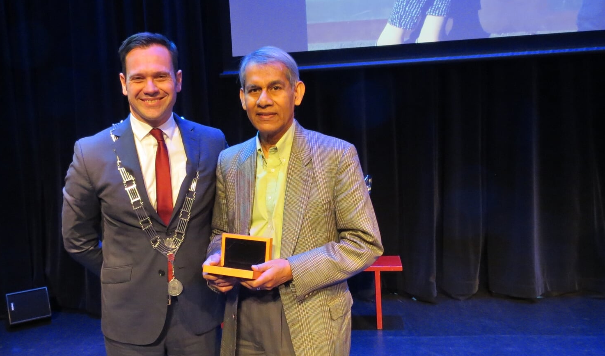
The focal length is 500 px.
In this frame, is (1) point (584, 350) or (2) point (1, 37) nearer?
(1) point (584, 350)

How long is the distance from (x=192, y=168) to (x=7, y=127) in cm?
309

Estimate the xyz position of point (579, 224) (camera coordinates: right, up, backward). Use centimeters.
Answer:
(220, -37, -417)

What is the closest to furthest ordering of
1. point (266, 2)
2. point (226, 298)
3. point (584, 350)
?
point (226, 298) < point (584, 350) < point (266, 2)

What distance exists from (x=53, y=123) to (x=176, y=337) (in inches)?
121

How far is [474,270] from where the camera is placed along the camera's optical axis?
4.13m

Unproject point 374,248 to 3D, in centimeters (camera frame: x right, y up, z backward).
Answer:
(21, -20, -146)

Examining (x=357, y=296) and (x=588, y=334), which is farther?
(x=357, y=296)

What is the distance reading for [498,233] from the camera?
4140 mm

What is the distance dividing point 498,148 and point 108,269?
3369mm

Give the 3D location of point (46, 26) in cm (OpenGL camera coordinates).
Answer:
(-210, 124, -401)

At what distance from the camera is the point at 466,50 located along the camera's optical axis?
3742mm

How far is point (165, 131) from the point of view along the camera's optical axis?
5.59 ft

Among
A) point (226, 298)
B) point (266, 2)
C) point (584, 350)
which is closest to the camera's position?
point (226, 298)

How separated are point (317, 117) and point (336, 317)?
110 inches

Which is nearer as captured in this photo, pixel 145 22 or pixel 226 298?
pixel 226 298

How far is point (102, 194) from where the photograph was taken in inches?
64.0

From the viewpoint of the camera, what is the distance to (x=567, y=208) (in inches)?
163

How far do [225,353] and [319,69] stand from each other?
8.78 feet

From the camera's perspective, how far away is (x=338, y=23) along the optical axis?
384cm

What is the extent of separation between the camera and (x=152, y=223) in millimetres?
1612

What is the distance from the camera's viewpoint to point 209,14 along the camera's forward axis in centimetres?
402

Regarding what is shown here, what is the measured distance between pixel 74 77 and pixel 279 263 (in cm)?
325
